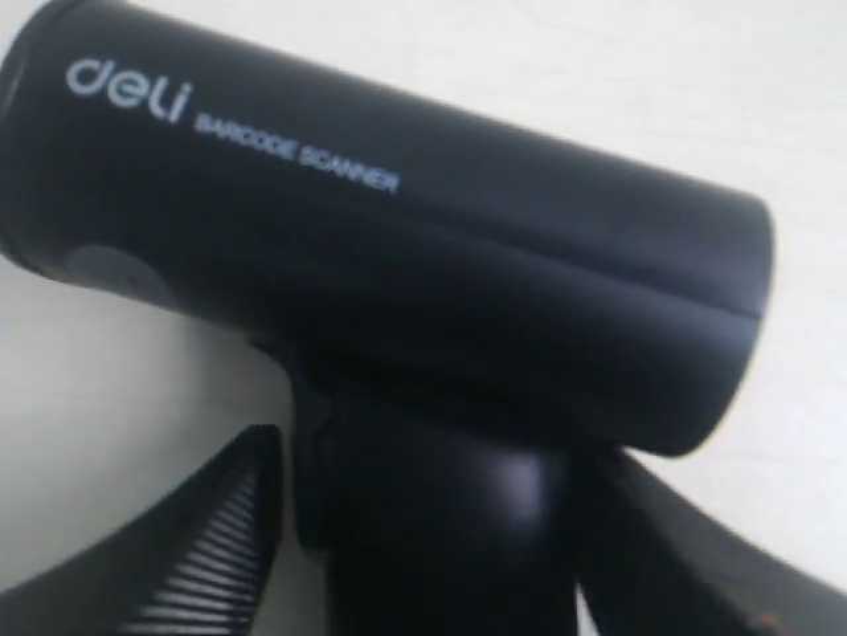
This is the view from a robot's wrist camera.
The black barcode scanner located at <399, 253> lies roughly 5 centimeters from the fingertips.
